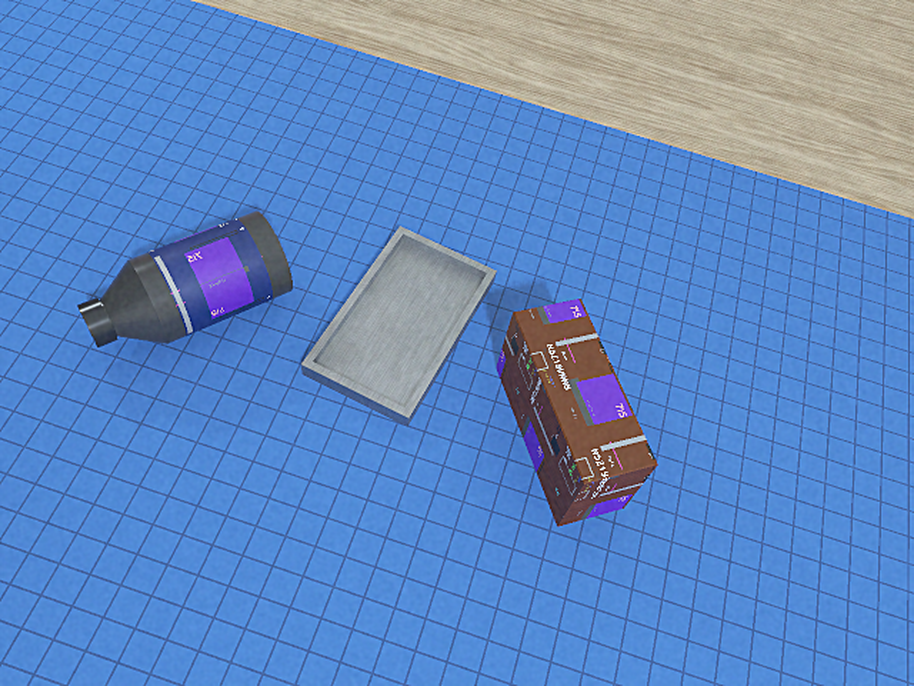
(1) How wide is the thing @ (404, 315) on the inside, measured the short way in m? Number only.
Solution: 0.070
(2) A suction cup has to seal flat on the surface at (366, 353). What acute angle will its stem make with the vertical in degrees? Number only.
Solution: 0
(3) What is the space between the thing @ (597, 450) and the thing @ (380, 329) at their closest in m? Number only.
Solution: 0.032
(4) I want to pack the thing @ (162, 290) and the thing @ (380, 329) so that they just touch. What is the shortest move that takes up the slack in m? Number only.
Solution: 0.035
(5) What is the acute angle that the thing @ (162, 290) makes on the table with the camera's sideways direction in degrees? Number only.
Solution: 33
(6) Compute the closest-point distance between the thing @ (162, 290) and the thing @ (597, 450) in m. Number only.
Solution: 0.149
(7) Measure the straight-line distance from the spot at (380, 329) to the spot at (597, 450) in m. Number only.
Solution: 0.185
